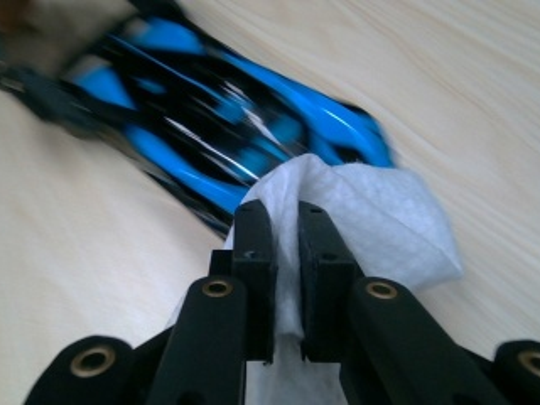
the wipe at 382,220 z distance from camera:
9.6 centimetres.
the blurred car at 221,108 z distance from camera:
13.8 centimetres.
pixel 480,22 z distance from camera:
18.5 centimetres.
pixel 343,164 z distance from camera:
12.5 centimetres.
pixel 107,21 z distance from camera:
22.0 centimetres.
pixel 333,198 z distance from camera:
9.7 centimetres.
